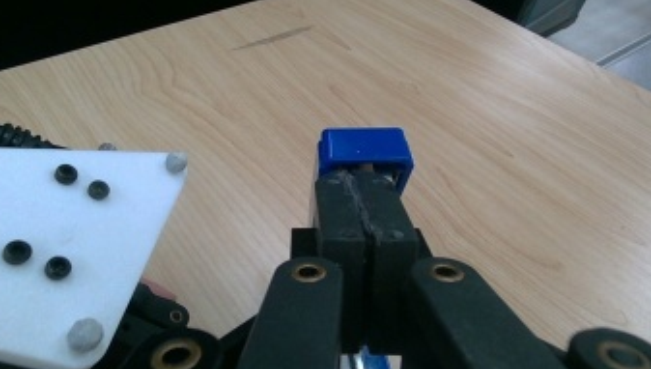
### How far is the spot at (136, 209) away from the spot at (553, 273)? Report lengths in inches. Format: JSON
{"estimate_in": 9.4}

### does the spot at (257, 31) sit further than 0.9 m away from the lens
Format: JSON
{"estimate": false}

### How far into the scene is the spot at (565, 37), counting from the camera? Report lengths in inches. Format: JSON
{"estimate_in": 69.0}

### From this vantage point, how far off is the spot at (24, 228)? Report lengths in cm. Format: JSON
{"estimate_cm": 7.3}

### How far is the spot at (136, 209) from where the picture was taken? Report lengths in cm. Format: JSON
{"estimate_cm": 9.2}

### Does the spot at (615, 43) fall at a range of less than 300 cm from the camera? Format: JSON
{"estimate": true}

